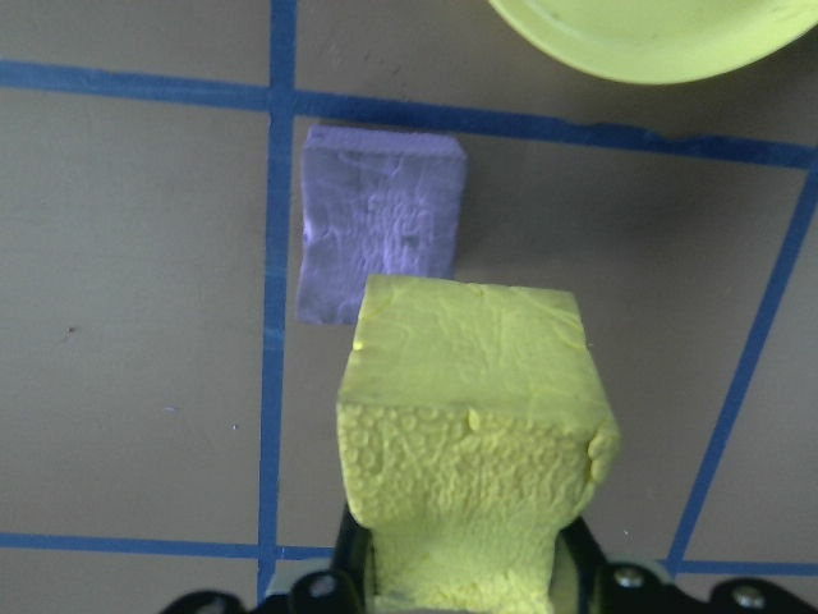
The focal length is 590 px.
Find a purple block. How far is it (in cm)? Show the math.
Location: (381, 192)
Opposite edges: (304, 223), (456, 235)
Size in the image = sqrt((456 - 304)^2 + (235 - 223)^2) = 152 px
Real size ≈ 5.2 cm
Depth = focal length * real size / size in the image = 590 * 5.2 / 152 = 20.2 cm
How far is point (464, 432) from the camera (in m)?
0.123
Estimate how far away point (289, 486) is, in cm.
31.5
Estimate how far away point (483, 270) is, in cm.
27.3
